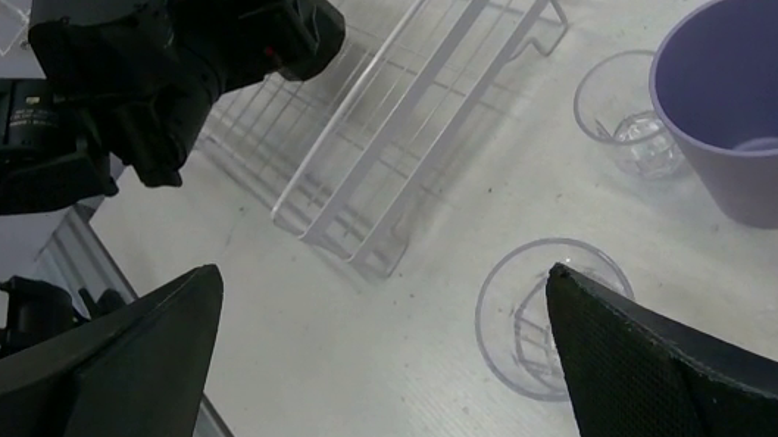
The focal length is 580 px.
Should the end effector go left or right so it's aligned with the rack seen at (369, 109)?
left
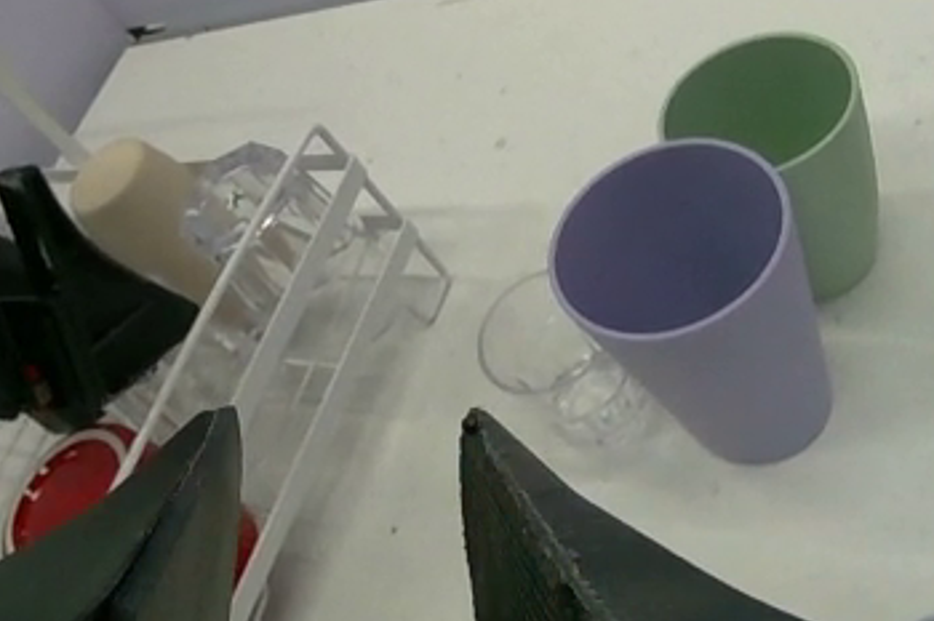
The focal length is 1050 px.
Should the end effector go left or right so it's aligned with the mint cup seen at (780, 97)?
right
